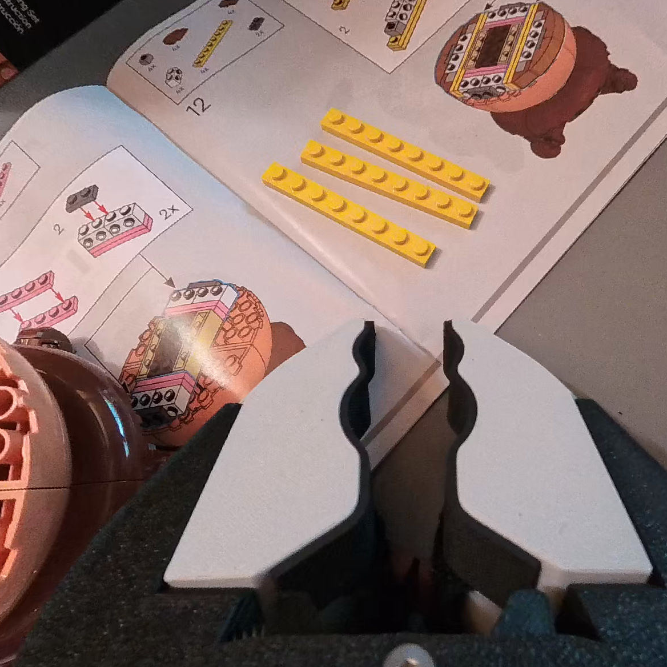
Question: Tell me the distance between the camera and the surface at 464,17.
Answer: 0.182 m

Question: How far back from the lens is the surface at 379,111?
Answer: 0.175 m

Question: is the surface at 665,348 further away than 0.2 m from cam
Answer: No

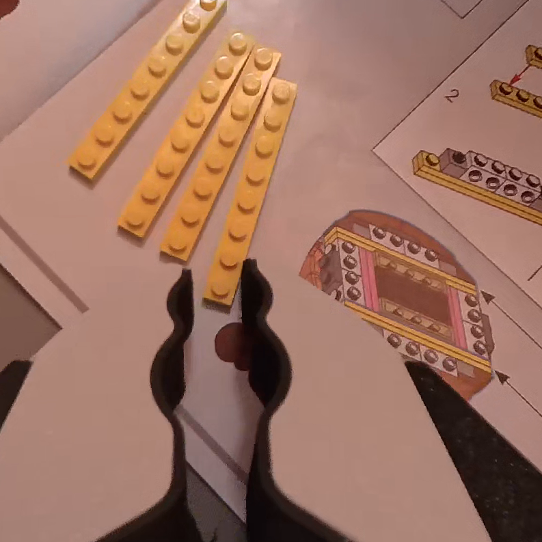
Question: Tell me the distance between the camera and the surface at 224,471.
Answer: 0.137 m

Question: How far back from the lens is the surface at 303,189?
Answer: 0.156 m

Question: is the surface at 504,128 further away than 0.4 m from cam
Answer: No

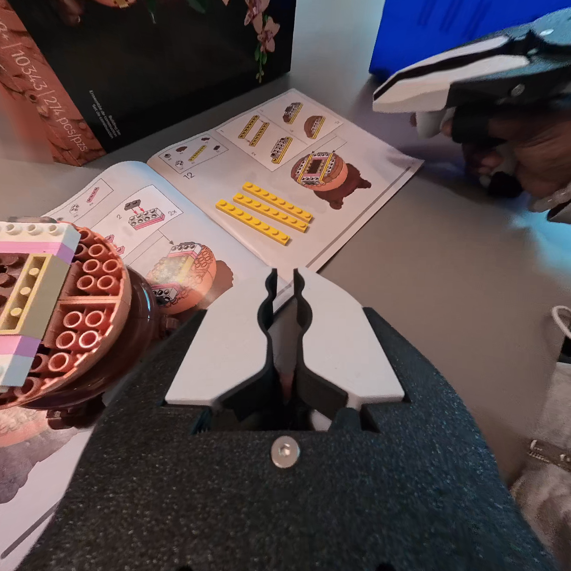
Question: Tell me the distance between the camera and the surface at 333,499.
Answer: 0.043 m

Question: How far back from the lens is the surface at 179,318?
Answer: 0.153 m

Question: is the surface at 456,296 further away than 0.29 m from cam
Answer: No

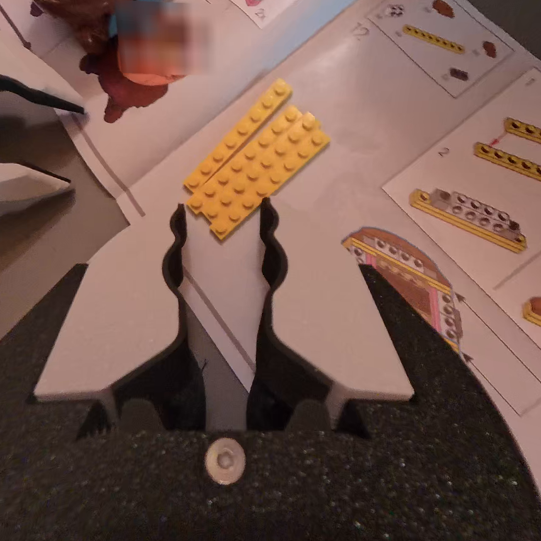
Question: Tell me the distance between the camera and the surface at 74,137.
Answer: 0.151 m

Question: How far back from the lens is the surface at 405,334?
Answer: 0.080 m

Question: is the surface at 489,93 further away than 0.1 m from cam
Answer: Yes

